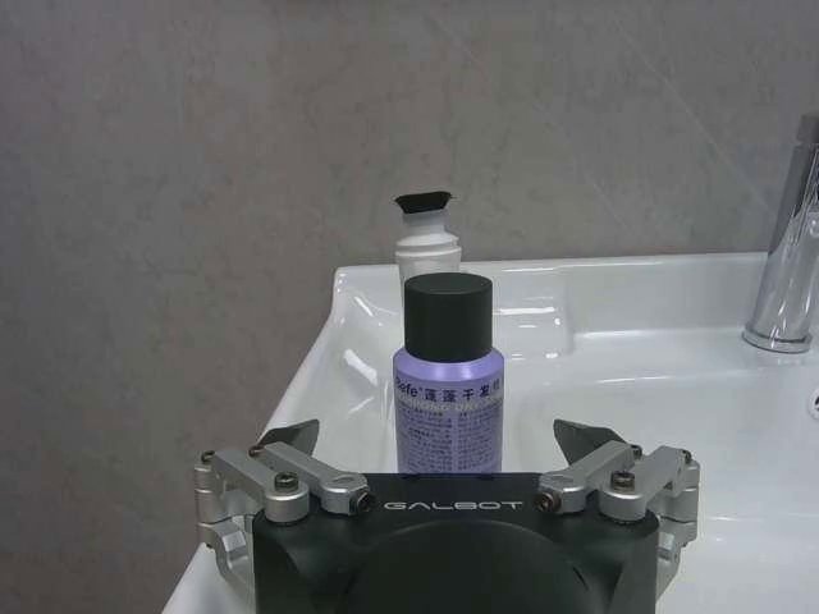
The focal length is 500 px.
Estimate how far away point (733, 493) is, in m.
0.391
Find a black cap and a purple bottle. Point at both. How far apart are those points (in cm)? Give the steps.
Black cap: pixel (448, 306), depth ≈ 17.8 cm
Purple bottle: pixel (448, 367), depth ≈ 18.1 cm
Offset in the image plane ≈ 2.2 cm
Depth offset = 18.1 − 17.8 = 0.3 cm
Straight-line distance = √(offset in the image plane² + depth offset²) = √(2.2² + 0.3²) = 2.2 cm
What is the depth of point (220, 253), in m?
0.507
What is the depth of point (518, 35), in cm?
44.0
